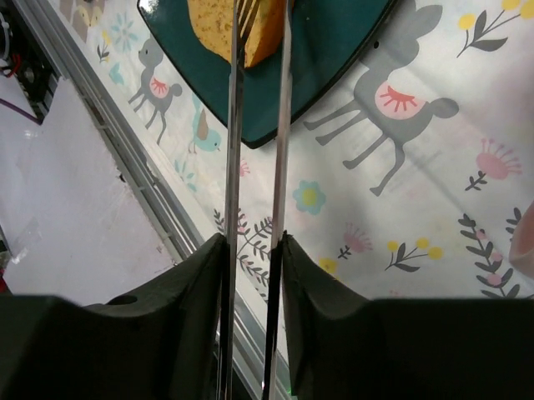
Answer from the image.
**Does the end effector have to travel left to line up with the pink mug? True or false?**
False.

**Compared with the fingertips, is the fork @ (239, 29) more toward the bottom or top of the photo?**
Top.

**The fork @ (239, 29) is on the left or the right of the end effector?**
left

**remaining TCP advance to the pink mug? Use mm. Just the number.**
12

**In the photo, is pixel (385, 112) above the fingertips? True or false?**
True.

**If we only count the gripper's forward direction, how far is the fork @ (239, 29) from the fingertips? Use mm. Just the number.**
127

